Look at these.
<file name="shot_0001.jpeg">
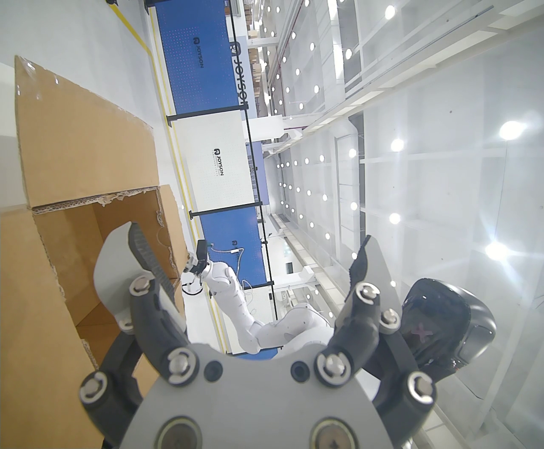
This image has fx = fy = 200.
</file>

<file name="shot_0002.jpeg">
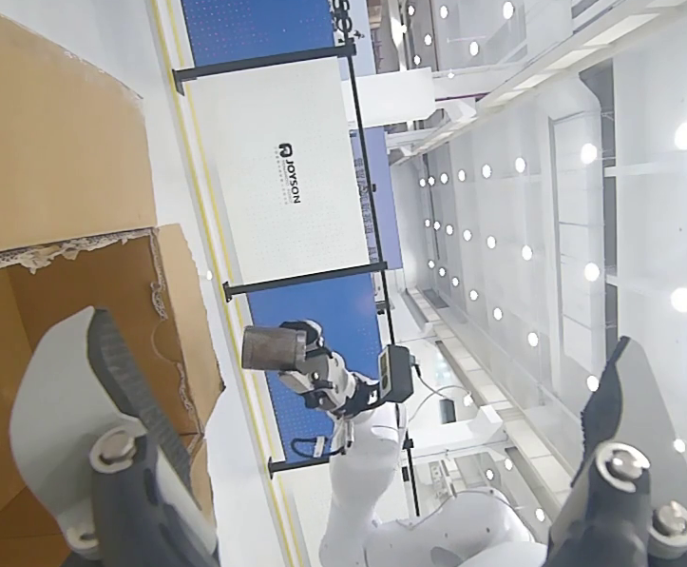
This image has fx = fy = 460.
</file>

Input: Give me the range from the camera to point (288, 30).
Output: Approximately 2.82 meters
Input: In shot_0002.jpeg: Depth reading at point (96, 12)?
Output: Approximately 2.05 meters
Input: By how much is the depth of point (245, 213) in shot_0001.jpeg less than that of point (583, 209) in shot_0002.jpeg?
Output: 2.75 meters
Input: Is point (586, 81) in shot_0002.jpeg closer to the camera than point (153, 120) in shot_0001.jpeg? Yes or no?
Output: No
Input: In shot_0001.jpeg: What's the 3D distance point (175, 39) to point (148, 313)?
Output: Approximately 2.89 meters
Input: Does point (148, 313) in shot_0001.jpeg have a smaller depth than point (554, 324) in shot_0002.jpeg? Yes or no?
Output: Yes
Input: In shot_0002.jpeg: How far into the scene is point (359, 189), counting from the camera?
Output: Approximately 2.99 meters
